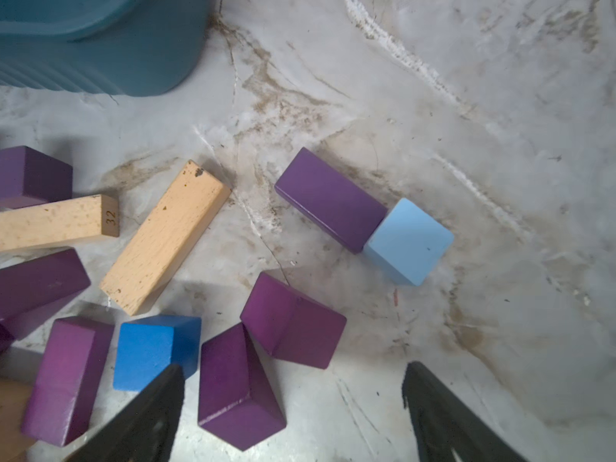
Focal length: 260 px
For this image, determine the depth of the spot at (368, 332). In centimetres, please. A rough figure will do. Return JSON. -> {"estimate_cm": 15}
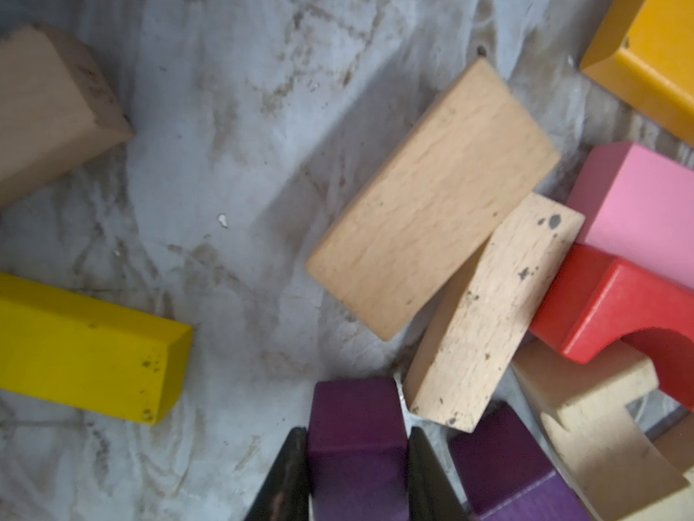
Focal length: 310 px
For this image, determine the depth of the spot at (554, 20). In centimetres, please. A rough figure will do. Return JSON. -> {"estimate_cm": 9}
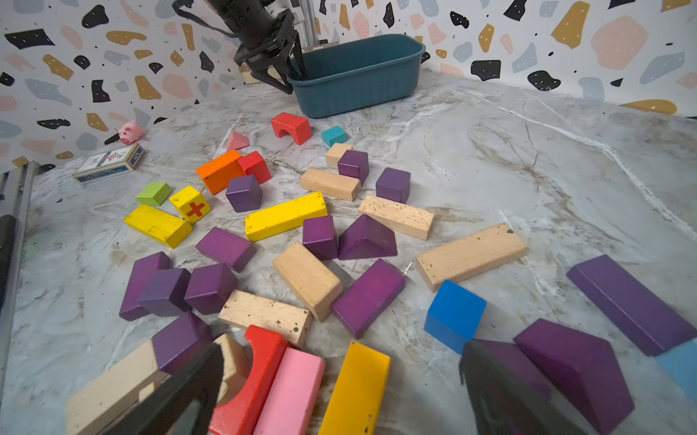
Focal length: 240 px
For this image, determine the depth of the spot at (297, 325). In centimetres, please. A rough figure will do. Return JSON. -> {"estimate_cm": 19}
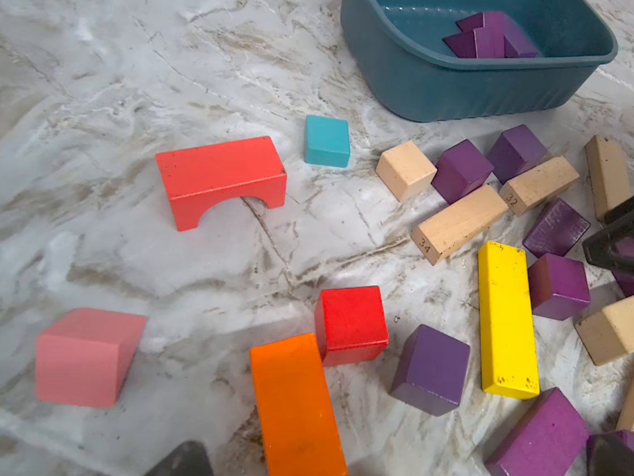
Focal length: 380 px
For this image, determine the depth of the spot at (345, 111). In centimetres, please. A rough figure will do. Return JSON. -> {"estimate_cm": 29}
